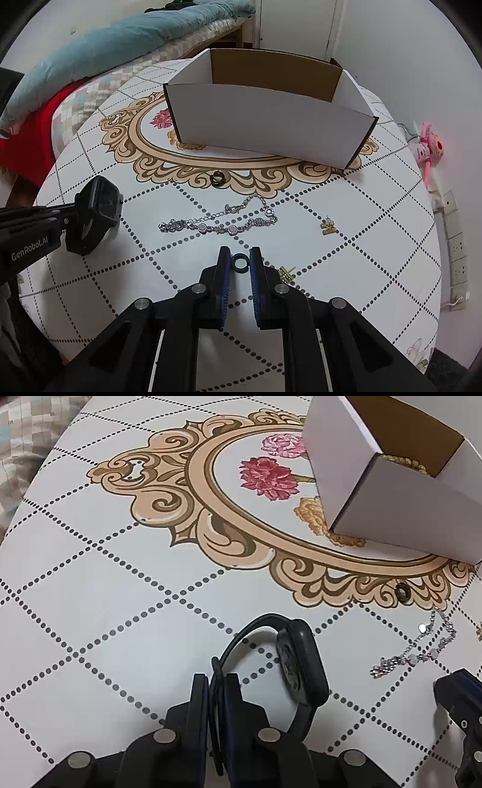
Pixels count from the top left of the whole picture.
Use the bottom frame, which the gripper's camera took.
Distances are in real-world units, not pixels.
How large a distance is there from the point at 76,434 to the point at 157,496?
0.420 feet

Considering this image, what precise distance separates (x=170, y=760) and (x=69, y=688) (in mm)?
84

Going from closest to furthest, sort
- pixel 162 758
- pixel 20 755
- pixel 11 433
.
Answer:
pixel 162 758 < pixel 20 755 < pixel 11 433

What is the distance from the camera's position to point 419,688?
5.48 inches

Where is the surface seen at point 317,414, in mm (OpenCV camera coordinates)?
(62, -138, 177)

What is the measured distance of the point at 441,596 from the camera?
0.171m

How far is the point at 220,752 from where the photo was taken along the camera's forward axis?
0.104 meters

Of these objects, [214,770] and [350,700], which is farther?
[350,700]

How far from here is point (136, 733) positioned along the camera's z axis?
0.363 ft

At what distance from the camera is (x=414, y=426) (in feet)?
0.612

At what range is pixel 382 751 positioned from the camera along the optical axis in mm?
121

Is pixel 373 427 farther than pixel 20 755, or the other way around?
pixel 373 427

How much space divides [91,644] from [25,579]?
6.6cm

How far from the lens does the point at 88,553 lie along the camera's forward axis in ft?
0.474

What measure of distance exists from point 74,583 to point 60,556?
0.078 feet

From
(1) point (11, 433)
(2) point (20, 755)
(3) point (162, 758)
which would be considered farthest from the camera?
(1) point (11, 433)

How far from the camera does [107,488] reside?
0.546 ft

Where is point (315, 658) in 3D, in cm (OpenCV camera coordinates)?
(2.7, 2.4, 9.6)

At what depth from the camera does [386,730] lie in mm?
127

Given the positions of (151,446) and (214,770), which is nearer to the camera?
(214,770)

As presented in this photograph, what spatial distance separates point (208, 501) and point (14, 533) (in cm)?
13.9

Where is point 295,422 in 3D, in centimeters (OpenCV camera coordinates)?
(5.6, -16.6, 23.1)
